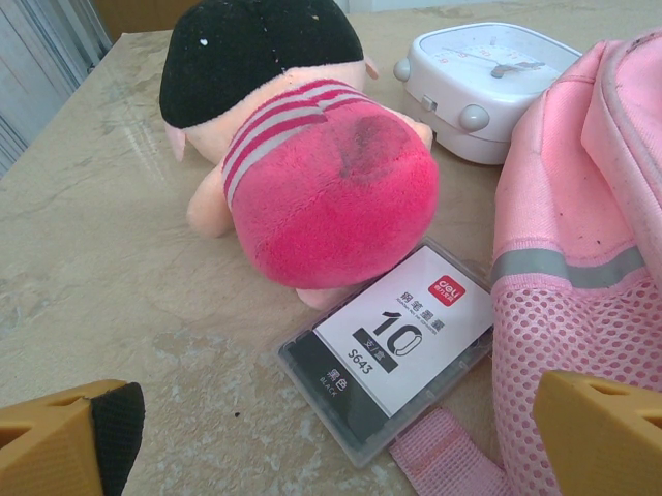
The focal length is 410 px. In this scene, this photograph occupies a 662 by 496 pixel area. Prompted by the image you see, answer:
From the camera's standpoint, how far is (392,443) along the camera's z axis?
14.3 cm

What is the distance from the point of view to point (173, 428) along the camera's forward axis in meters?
0.156

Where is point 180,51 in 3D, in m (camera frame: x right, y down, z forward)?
(-0.072, -0.096, 0.196)

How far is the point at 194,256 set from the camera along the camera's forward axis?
20.9 cm

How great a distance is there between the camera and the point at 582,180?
15.6cm

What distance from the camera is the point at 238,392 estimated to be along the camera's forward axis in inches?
6.40

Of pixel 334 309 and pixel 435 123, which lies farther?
pixel 435 123

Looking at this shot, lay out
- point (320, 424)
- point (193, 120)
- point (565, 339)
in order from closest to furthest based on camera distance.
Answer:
1. point (565, 339)
2. point (320, 424)
3. point (193, 120)

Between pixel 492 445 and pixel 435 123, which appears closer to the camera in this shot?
pixel 492 445

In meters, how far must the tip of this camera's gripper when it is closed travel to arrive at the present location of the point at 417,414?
0.069

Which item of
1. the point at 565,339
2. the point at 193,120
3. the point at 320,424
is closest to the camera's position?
the point at 565,339

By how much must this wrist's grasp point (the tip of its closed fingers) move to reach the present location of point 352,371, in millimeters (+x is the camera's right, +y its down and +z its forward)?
(8, 14, 65)

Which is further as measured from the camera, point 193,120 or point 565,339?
point 193,120

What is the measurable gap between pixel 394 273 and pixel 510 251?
0.054 metres

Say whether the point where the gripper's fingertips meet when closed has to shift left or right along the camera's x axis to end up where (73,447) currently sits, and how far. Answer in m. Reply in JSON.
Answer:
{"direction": "left", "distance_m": 0.048}

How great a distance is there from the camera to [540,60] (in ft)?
0.746

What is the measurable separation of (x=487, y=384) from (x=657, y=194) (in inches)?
3.35

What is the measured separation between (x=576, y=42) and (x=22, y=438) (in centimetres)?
38.4

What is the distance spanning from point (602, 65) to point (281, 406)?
0.190 m

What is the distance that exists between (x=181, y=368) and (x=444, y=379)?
0.354ft

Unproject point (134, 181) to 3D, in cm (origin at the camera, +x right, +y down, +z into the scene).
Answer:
(-12.1, -4.2, 25.3)

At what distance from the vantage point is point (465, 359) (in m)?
0.157

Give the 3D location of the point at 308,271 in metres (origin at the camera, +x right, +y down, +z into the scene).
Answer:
(-0.007, 0.009, 0.151)

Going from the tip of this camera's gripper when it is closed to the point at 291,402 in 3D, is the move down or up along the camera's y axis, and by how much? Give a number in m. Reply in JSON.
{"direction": "down", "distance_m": 0.026}

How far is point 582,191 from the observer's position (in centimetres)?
15.4

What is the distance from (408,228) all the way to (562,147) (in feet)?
0.244

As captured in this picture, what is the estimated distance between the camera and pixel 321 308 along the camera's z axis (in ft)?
0.597
